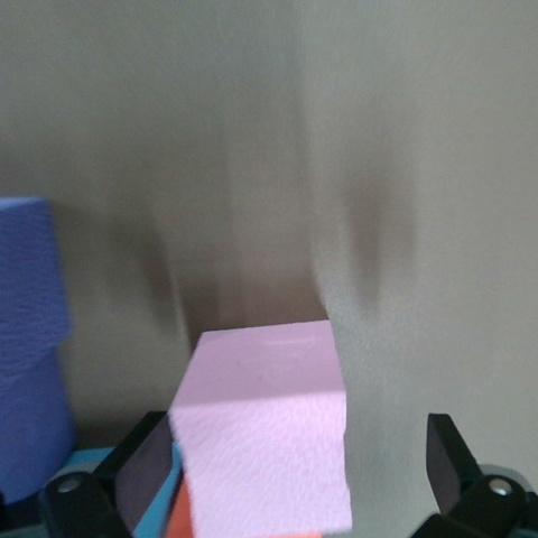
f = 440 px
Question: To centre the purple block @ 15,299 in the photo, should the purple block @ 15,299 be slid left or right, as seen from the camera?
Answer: Right

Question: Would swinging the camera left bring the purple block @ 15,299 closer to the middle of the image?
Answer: Yes

